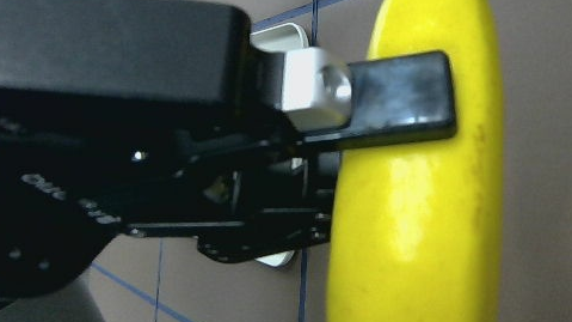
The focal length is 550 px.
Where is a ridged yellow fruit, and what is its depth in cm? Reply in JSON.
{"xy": [412, 299], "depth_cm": 11.3}
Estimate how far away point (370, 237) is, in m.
0.120
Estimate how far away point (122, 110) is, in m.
0.109
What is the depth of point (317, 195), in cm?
17.3
